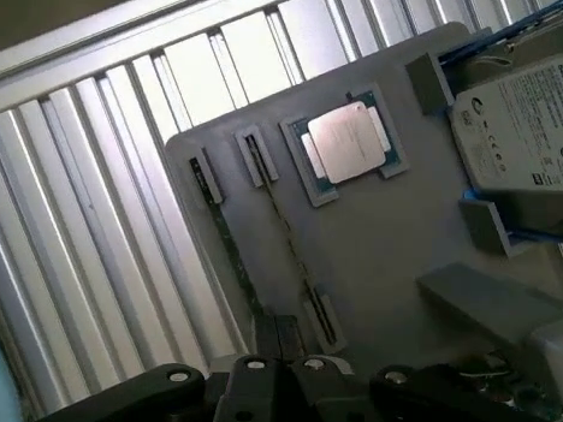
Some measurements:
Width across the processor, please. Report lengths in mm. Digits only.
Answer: 45
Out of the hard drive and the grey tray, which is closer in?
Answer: hard drive
